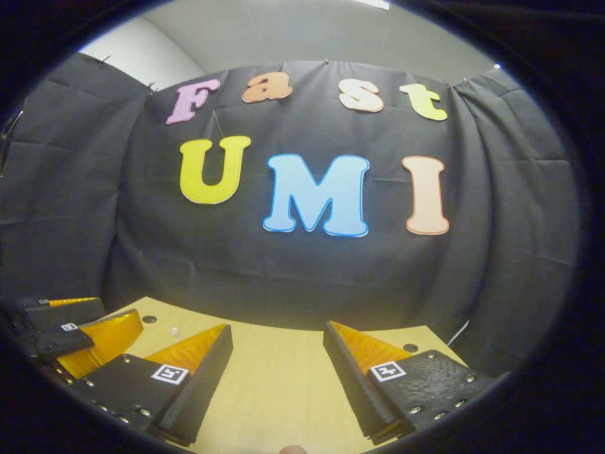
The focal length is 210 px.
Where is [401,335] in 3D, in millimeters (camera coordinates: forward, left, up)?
(543, -353, -410)

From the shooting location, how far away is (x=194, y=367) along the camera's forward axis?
68 mm

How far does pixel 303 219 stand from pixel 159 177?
651mm

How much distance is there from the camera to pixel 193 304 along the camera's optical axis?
0.68m

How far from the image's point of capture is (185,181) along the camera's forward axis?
691mm

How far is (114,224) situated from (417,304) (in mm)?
1373

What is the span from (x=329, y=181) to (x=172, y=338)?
739 mm

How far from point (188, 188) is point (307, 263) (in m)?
0.55

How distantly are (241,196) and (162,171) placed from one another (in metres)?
0.41

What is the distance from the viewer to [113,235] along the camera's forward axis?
66.3 centimetres

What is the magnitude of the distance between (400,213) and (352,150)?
0.30m

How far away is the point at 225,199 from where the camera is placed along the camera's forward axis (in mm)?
689

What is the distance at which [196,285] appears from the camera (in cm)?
68.1

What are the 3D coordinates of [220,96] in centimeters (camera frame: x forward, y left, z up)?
(70.7, 35.9, 70.2)

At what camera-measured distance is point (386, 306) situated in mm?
615

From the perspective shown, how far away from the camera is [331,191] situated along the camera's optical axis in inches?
26.08

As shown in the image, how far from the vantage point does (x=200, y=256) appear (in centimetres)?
68.5

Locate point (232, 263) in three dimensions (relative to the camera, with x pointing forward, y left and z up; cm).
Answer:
(67.7, 24.4, -14.5)
